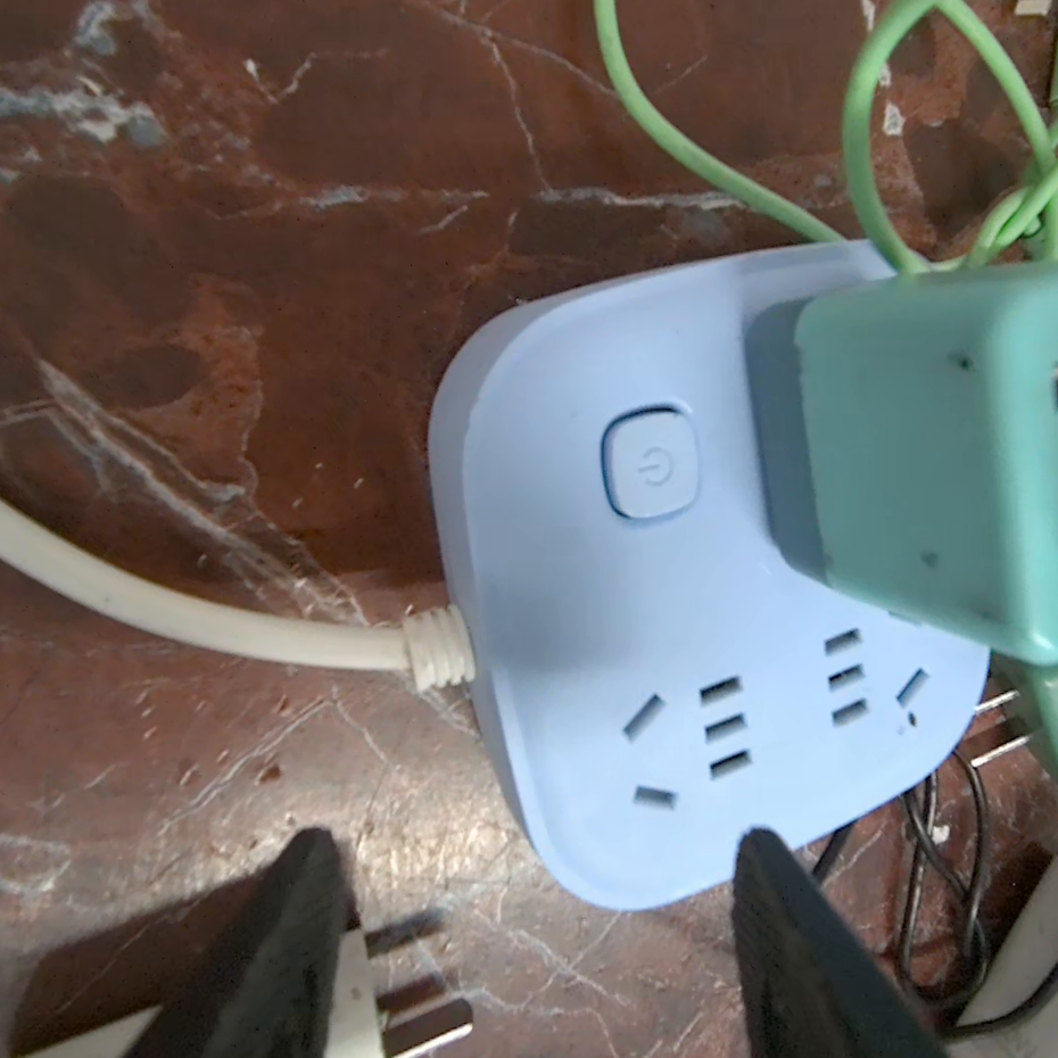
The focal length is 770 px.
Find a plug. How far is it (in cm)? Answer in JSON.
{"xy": [965, 401], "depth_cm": 8.3}
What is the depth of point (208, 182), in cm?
12.1
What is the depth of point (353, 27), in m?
0.125
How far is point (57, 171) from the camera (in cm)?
11.4
